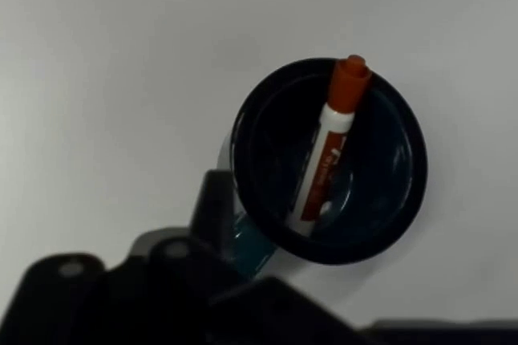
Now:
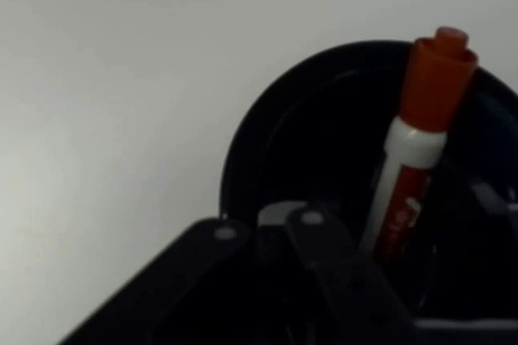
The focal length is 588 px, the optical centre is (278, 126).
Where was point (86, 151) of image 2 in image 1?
[122, 117]
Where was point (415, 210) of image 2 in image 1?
[337, 155]
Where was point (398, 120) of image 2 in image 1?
[326, 106]
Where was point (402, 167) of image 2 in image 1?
[329, 132]
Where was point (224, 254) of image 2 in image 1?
on the gripper
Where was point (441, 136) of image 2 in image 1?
[351, 115]
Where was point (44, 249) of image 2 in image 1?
[102, 184]
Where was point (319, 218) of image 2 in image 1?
on the gripper
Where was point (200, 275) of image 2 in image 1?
on the gripper
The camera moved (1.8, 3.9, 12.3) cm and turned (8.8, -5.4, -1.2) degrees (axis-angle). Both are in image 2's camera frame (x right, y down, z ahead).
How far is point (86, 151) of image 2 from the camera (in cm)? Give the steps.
In image 1: (122, 117)
Lens distortion: small
Without the rotation = (122, 117) rotated by (-8.8, 5.4, 1.2) degrees = (178, 204)
Disparity in x = 178 − 86 = 92 px
Pixels from centre = 178 − 278 = -100 px
Depth = (focal length × move right − pixels from centre × move ahead) ÷ disparity = (588 × 1.8 − (-100) × 12.3) ÷ 92 = (1058.4 − (-1230)) ÷ 92 = 2288.4 ÷ 92 = 24.9 cm
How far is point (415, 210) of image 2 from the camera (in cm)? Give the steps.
In image 1: (337, 155)
Lens distortion: small
Without the rotation = (337, 155) rotated by (-8.8, 5.4, 1.2) degrees = (394, 250)
Disparity in y = 250 − 210 = 40 px
Pixels from centre = 250 − 126 = 124 px
Depth = (focal length × move down − pixels from centre × move ahead) ÷ disparity = (588 × 3.9 − 124 × 12.3) ÷ 40 = (2293.2 − 1525.2) ÷ 40 = 768 ÷ 40 = 19.2 cm
